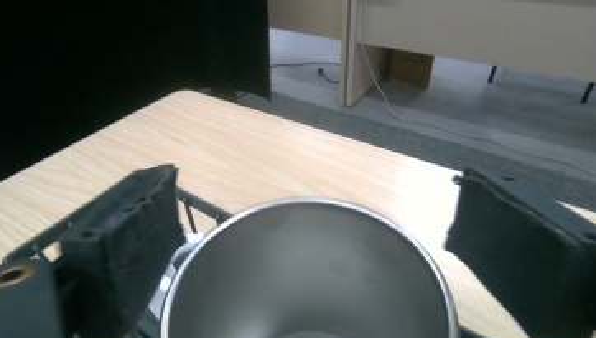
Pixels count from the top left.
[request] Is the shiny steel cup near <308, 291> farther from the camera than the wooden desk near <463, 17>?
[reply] No
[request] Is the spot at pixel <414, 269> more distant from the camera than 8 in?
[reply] No
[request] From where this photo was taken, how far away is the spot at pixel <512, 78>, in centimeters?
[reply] 197 cm
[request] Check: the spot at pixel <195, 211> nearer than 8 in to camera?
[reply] No
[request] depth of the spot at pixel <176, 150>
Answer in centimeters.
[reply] 43 cm
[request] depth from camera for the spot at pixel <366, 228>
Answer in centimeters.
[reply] 14 cm
